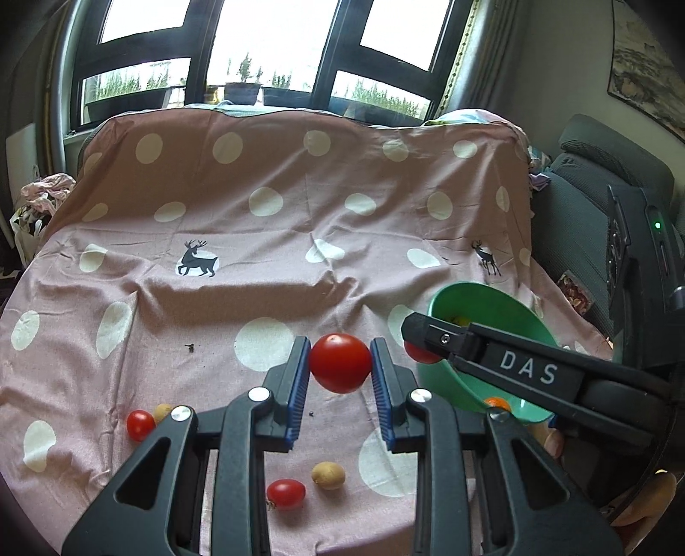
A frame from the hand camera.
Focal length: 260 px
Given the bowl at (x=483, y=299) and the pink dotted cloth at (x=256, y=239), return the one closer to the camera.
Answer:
The bowl sits closer.
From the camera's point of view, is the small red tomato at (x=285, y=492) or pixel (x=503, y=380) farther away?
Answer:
The small red tomato at (x=285, y=492) is deeper.
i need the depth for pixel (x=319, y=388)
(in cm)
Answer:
I'd say 24.7 centimeters.
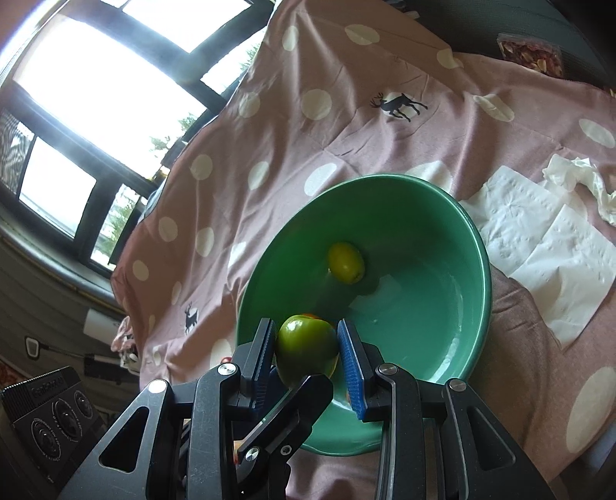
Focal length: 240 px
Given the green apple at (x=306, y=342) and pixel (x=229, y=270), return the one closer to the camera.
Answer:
The green apple at (x=306, y=342) sits closer.
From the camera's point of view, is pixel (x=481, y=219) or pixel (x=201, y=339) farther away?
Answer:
Pixel (x=201, y=339) is deeper.
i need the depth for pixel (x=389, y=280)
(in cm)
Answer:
I'd say 21.1 centimeters.
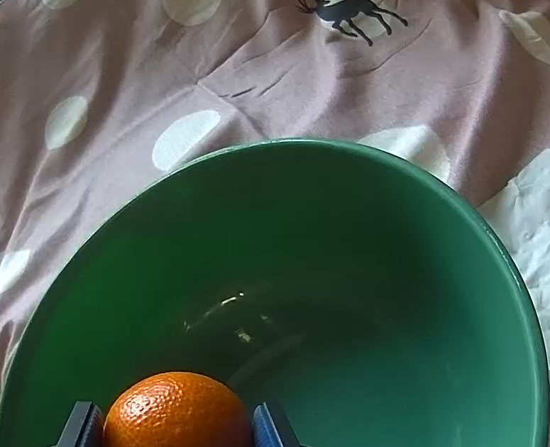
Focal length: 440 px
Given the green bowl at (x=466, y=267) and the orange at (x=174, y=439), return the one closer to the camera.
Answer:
The orange sits closer.
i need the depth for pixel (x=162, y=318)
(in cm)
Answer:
I'd say 21.6 centimeters.
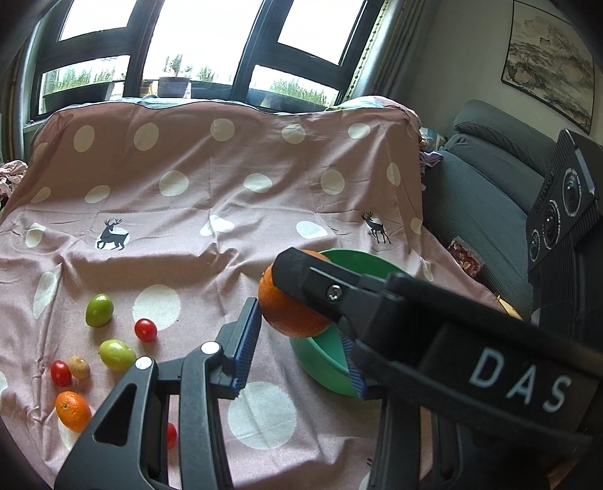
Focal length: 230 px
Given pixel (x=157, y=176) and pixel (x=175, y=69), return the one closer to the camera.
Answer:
Pixel (x=157, y=176) sits closer.
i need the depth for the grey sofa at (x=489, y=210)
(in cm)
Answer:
I'd say 57.8 centimeters.
